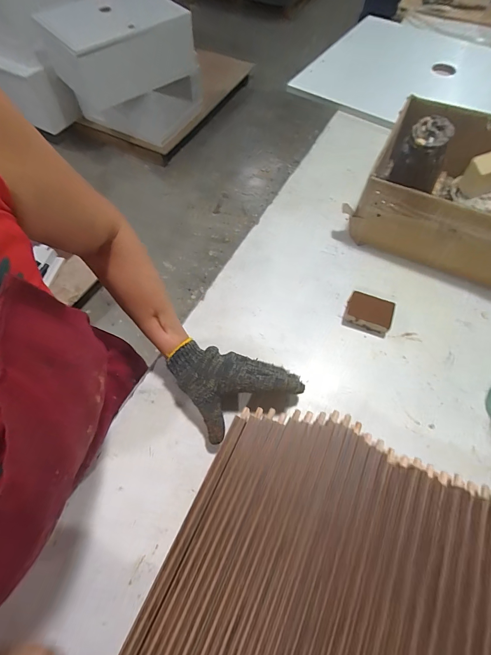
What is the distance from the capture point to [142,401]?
469 millimetres

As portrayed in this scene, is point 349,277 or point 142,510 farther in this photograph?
point 349,277

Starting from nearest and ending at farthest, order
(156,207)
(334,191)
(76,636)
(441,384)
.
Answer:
1. (76,636)
2. (441,384)
3. (334,191)
4. (156,207)

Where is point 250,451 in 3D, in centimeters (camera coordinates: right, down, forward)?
(0.6, 14.9, 38.8)

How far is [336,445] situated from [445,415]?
18.5cm

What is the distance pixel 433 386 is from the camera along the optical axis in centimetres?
47.2

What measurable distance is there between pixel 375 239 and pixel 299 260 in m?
0.139

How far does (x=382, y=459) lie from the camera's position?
1.240 ft

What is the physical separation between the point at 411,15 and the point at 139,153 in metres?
1.590

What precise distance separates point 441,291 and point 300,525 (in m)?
0.435

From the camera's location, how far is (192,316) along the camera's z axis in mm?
535

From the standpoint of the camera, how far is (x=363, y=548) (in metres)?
0.344

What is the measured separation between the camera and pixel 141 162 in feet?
6.664

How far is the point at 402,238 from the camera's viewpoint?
54.7 cm

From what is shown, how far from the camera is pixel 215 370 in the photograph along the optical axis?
426mm

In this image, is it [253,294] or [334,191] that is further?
[334,191]

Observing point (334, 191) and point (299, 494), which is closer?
point (299, 494)

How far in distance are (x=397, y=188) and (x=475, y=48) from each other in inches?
33.00

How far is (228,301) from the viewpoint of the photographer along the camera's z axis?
1.805 ft

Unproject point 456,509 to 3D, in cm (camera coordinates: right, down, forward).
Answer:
(23.0, 19.8, 35.0)

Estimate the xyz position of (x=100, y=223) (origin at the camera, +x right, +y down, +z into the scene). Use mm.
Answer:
(-158, -113, 349)

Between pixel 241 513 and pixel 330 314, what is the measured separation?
323 mm

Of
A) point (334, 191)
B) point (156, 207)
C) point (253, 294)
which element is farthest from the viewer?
point (156, 207)
